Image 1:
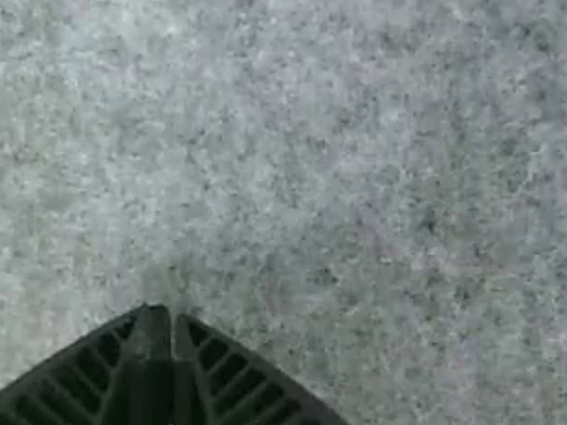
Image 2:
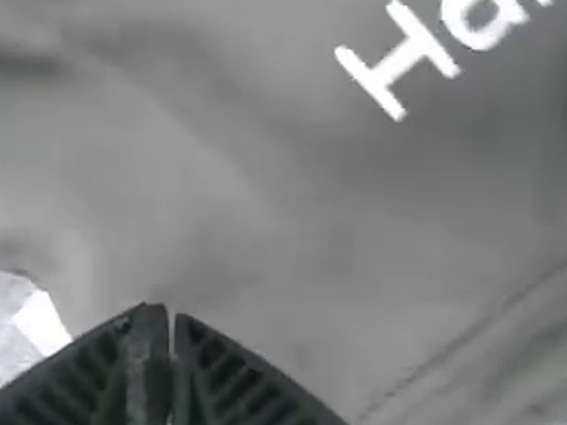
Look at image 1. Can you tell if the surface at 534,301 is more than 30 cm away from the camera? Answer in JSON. {"result": false}
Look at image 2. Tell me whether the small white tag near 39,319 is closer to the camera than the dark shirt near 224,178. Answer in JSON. {"result": false}
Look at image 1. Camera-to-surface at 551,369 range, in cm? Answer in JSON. {"result_cm": 14.3}
